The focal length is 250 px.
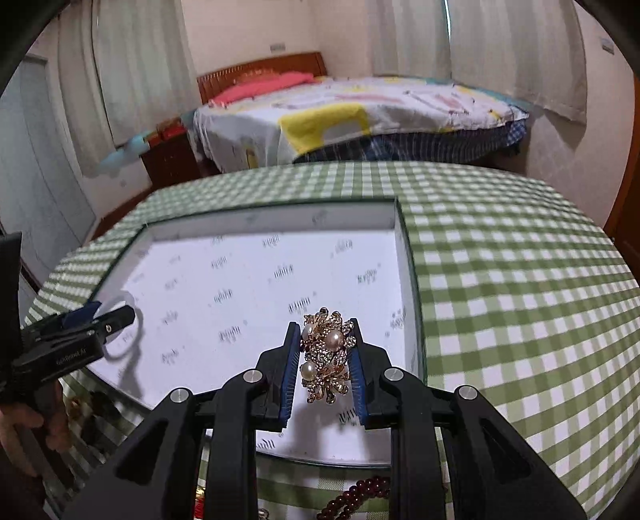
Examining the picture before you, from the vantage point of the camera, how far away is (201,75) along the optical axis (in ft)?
5.060

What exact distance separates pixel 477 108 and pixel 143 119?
246.2 centimetres

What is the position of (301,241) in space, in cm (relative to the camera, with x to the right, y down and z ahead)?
(-2.2, -2.7, 24.1)

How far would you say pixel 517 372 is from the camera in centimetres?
11.8

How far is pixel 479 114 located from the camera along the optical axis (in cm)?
71.0

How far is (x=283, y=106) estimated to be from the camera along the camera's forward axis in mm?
573

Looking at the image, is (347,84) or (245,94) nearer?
(347,84)

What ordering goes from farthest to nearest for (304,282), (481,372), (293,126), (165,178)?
(165,178) > (293,126) > (304,282) > (481,372)

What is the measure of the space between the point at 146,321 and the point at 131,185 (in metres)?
2.518

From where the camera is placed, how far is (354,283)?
7.72 inches

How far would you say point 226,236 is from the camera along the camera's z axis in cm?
27.0

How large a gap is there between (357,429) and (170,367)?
149 mm

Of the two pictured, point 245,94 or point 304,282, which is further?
point 245,94

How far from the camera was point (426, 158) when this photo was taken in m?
0.663

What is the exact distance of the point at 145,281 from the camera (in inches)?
9.36

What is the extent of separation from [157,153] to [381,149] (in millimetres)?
1945

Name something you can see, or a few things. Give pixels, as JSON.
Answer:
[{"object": "dark red bead bracelet", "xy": [360, 496]}]

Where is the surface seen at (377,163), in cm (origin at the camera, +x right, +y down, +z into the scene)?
(9.7, -19.1, 41.0)
